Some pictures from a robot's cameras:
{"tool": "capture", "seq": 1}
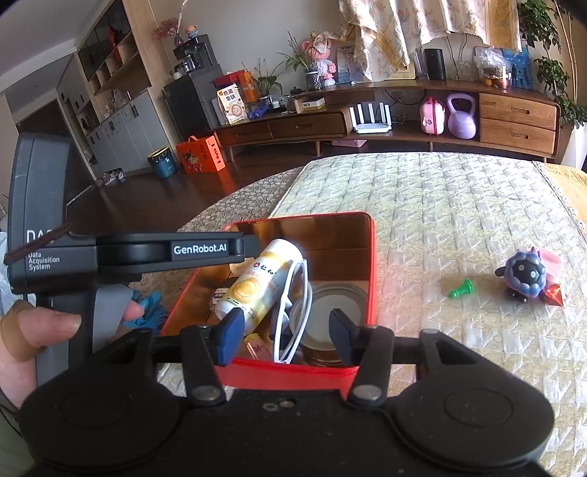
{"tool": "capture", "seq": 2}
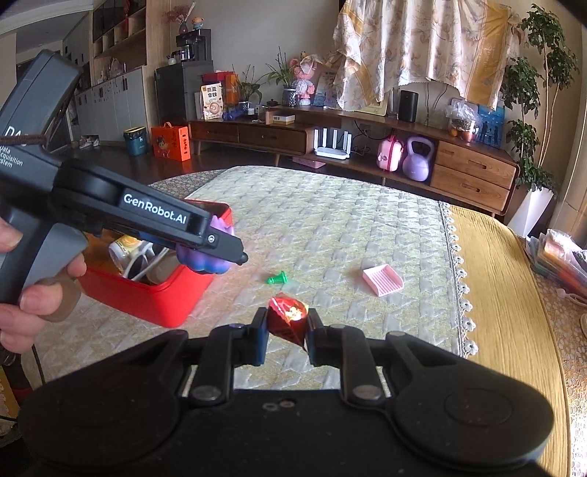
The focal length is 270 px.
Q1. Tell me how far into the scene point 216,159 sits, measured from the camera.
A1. approximately 2131 mm

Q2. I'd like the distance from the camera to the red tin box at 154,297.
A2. approximately 246 mm

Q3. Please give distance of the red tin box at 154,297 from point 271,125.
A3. approximately 1779 mm

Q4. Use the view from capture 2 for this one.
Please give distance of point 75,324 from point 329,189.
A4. approximately 523 mm

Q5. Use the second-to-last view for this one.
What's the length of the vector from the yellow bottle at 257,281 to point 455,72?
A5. approximately 1852 mm

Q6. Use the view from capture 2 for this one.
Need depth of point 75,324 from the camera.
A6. approximately 262 mm

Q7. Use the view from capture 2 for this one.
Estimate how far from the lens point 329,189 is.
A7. approximately 569 mm

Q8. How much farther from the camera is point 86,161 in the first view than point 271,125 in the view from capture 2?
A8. 2203 mm

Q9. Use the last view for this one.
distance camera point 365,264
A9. approximately 373 mm

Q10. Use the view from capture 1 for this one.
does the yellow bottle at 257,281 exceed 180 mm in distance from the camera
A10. yes

